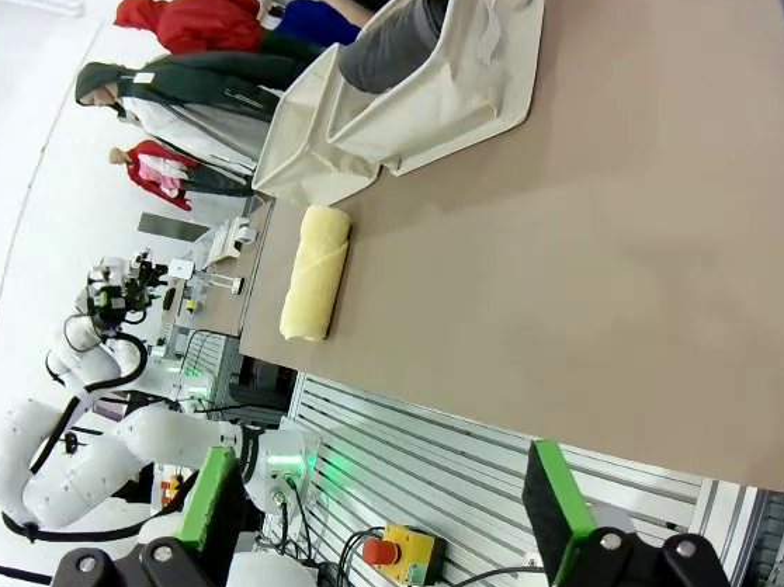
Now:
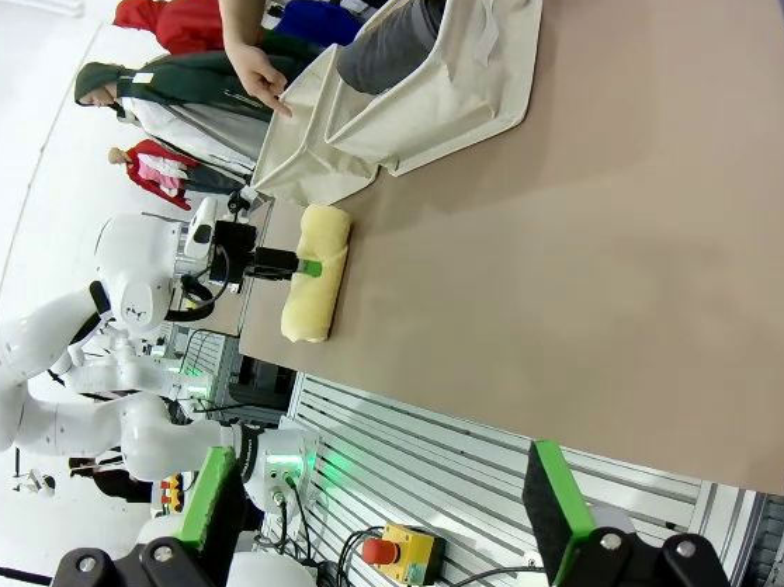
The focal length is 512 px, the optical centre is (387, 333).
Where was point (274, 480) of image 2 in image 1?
[275, 481]
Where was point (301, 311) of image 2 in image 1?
[299, 309]
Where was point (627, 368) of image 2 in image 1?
[629, 367]
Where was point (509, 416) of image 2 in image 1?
[510, 415]
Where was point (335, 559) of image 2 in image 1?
[335, 560]
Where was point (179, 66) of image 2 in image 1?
[180, 66]
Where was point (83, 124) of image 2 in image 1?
[84, 124]
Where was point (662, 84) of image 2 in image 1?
[664, 84]
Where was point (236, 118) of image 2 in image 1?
[237, 119]
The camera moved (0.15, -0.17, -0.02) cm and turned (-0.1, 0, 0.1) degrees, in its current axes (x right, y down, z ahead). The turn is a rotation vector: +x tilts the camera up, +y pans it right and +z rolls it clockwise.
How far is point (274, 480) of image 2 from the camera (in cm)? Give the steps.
Match in image 1: (275, 481)
Lens distortion: too large to triangulate
Estimated depth ≈ 102.4 cm
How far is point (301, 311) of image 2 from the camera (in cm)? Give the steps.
Match in image 1: (299, 309)
Lens distortion: small
With the camera's turn undone = (299, 309) rotated by (0.1, 0, -0.1) degrees = (299, 308)
Disparity in y = 308 − 311 = -3 px, too small to triangulate
Estimated depth ≈ 77.5 cm
